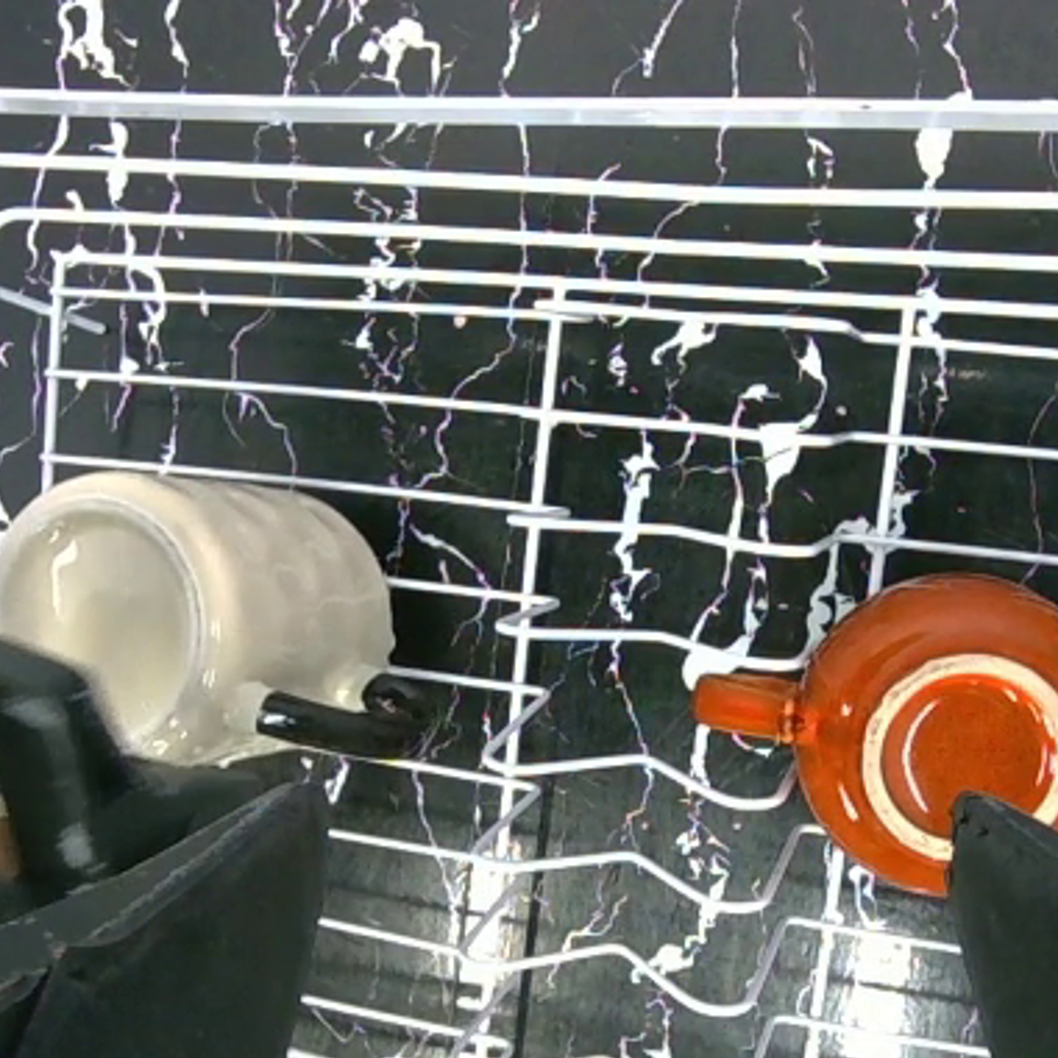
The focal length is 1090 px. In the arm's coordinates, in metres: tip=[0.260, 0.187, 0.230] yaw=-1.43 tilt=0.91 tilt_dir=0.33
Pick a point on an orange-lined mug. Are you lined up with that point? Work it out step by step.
Orange-lined mug: at (956, 683)
Going straight down, the gripper lands at: (798, 746)
Offset right in the picture ≈ 0.048 m
Offset up in the picture ≈ 0.019 m
Picture right, in the arm's axes = (cos(yaw), sin(yaw)) = (cos(-1.43), sin(-1.43)) = (0.140, -0.990)
Picture up, in the arm's axes = (-sin(yaw), cos(yaw)) = (0.990, 0.140)
Move = offset right * picture right + offset up * picture up = 0.048 * (0.140, -0.990) + 0.019 * (0.990, 0.140) = (0.026, -0.045) m
Target = tip + move = (0.260, 0.187) + (0.026, -0.045) = (0.286, 0.142) m
Distance to move = sqrt(0.026^2 + (-0.045)^2) = 0.052 m
Lined up (within 0.02 m)? 0.052 >= 0.02, so no
